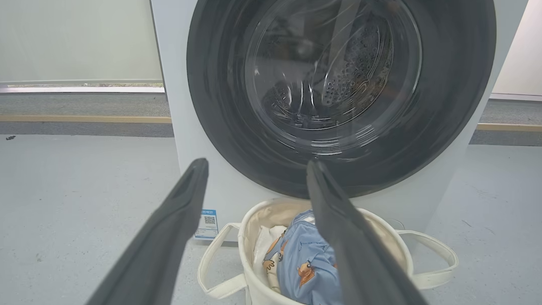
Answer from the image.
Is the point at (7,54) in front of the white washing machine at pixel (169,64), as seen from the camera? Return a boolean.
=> false
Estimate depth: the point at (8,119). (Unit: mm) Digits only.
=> 1221
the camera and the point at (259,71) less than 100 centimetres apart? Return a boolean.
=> true
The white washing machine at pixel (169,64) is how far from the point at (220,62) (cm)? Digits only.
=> 9.7
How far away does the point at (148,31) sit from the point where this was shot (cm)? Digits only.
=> 126.3
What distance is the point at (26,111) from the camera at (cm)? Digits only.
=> 124.4
